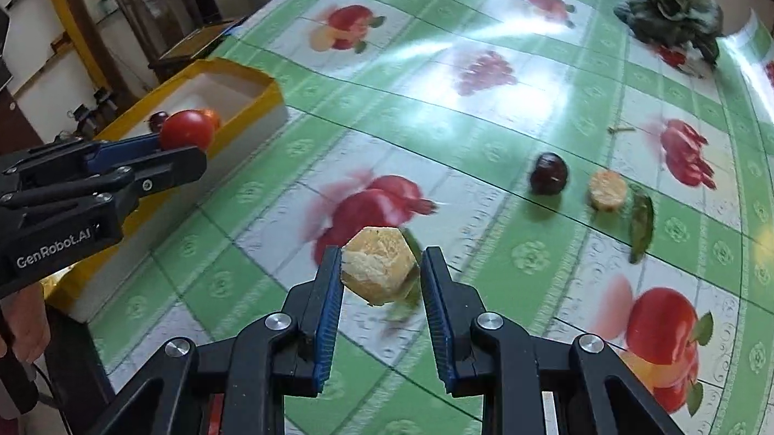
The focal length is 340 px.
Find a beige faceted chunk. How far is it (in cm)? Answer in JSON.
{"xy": [380, 268], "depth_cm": 11.0}
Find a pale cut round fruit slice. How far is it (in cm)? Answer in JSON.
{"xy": [606, 184], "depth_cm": 19.0}
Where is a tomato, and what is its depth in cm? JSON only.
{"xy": [186, 127], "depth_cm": 15.8}
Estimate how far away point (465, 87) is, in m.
0.30
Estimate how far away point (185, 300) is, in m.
0.20
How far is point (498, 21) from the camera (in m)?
0.38
